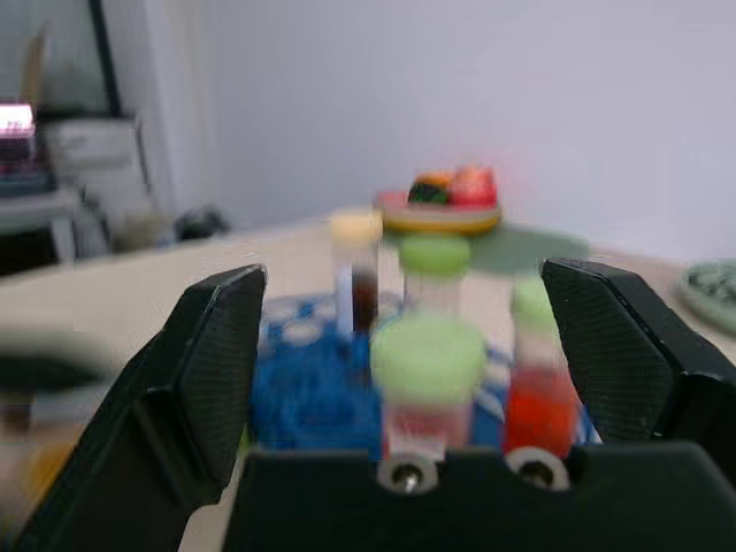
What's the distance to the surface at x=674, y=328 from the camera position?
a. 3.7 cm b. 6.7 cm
b
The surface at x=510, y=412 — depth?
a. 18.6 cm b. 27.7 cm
a
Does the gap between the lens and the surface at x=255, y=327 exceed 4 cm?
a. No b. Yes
b
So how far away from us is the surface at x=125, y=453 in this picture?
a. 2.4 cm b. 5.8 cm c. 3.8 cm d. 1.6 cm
b
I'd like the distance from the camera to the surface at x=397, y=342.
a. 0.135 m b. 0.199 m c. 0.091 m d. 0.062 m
a
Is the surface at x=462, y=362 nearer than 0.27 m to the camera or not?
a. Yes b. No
a
